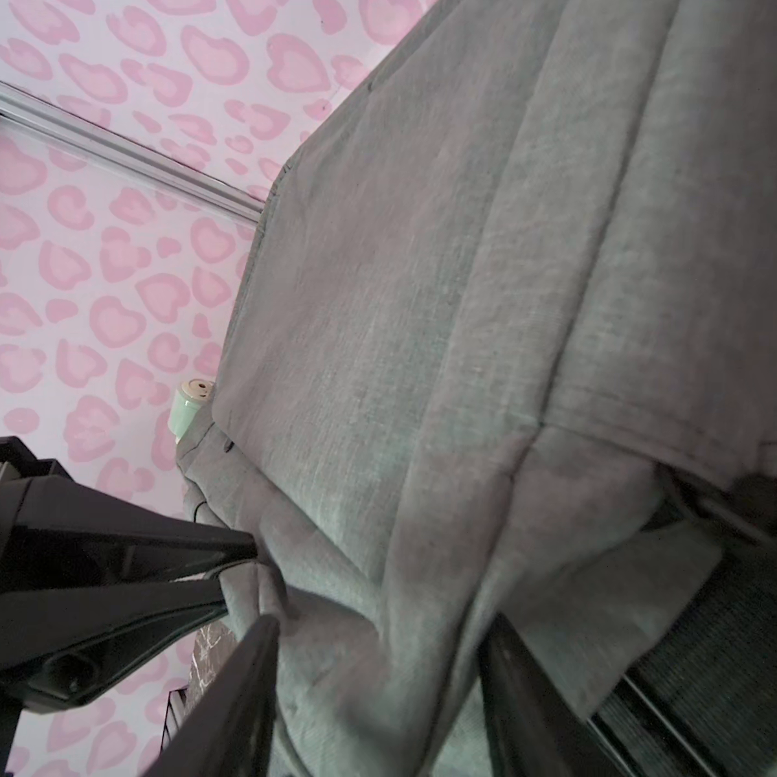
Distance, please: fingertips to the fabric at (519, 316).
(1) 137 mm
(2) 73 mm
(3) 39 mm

2

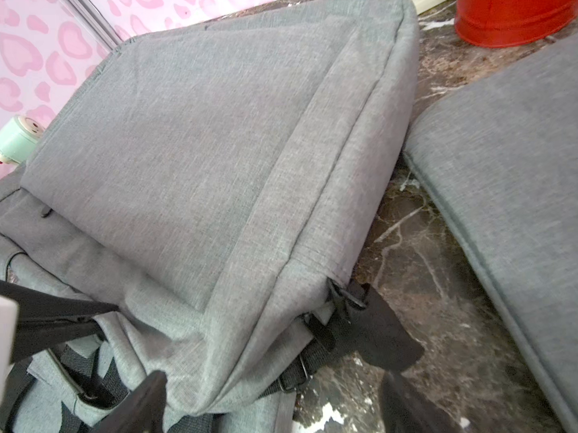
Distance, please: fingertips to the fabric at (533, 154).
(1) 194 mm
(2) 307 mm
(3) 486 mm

1

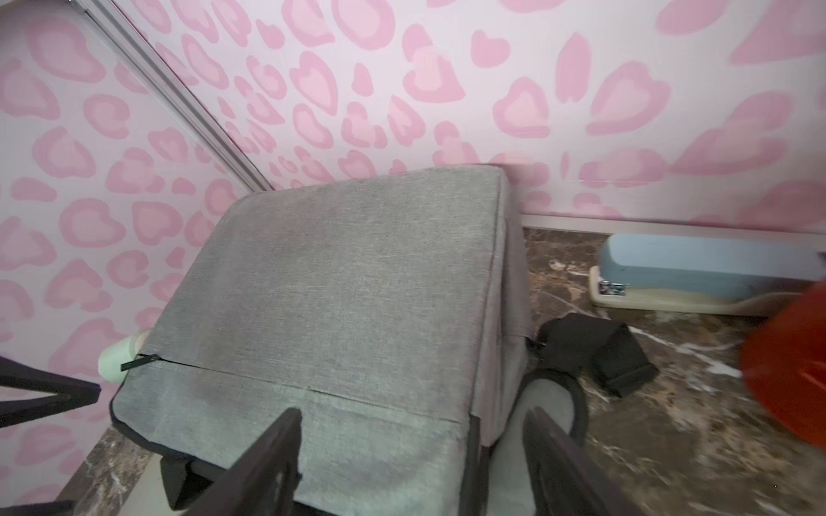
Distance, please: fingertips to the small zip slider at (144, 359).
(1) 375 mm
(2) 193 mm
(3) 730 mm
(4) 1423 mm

1

